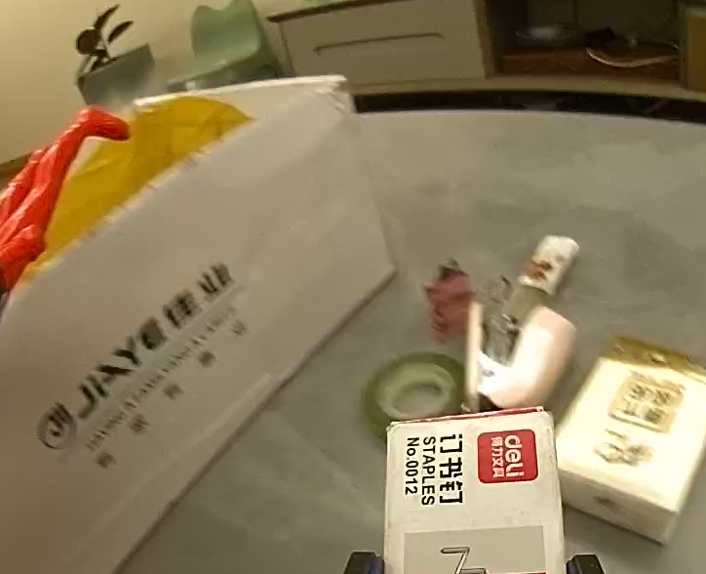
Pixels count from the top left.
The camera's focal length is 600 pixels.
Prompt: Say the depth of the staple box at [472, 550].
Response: The depth is 106 millimeters.

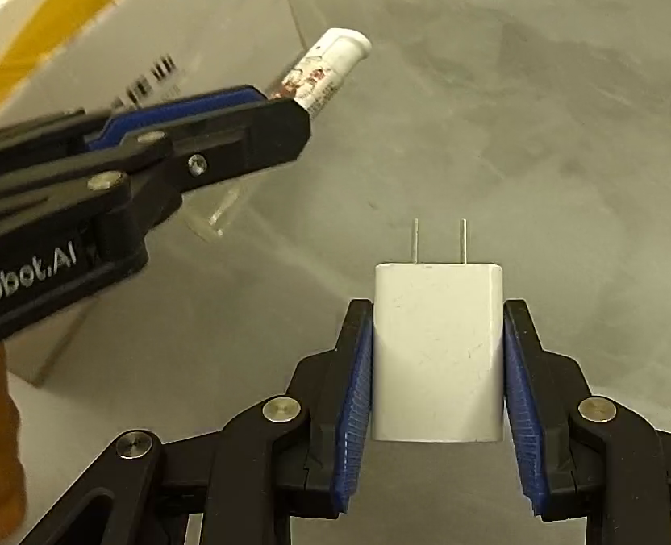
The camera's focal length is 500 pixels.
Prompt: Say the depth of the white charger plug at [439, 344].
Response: The depth is 109 millimeters.

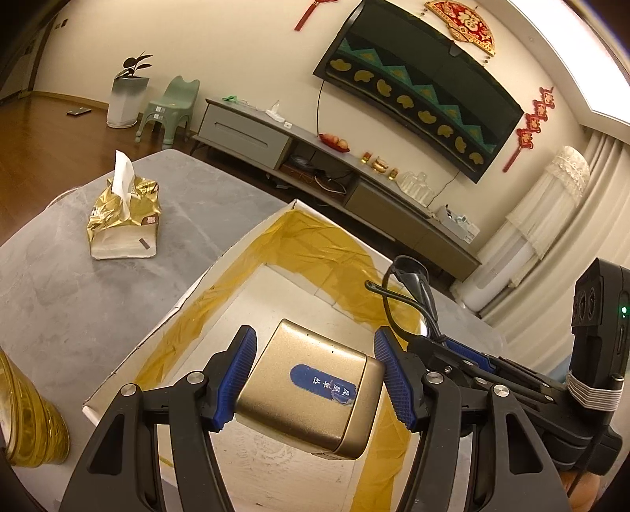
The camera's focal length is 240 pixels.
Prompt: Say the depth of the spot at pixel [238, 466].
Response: The depth is 160 millimeters.

